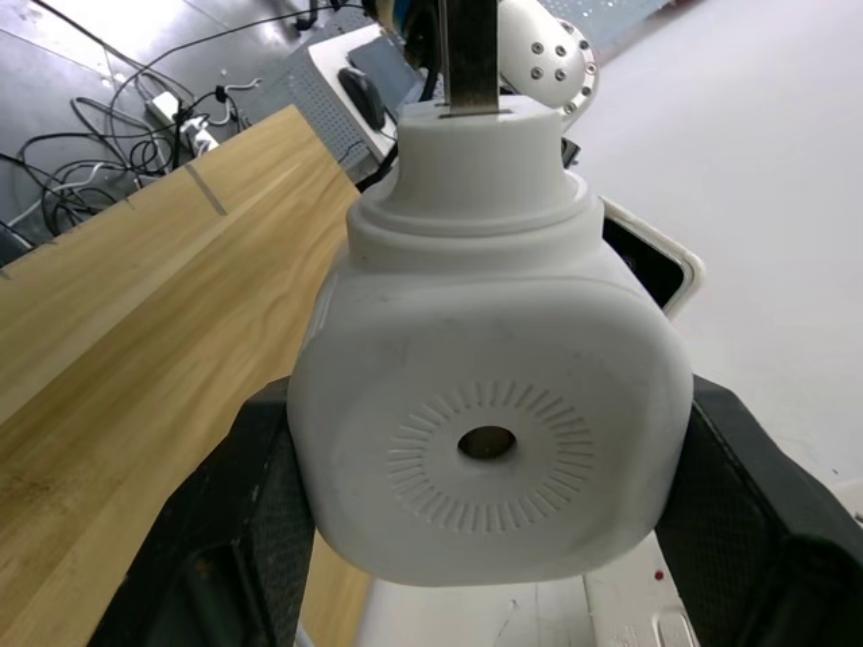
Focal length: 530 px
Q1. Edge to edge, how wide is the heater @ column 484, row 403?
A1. 5.0 cm

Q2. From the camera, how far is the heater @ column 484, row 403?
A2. 7.5 cm

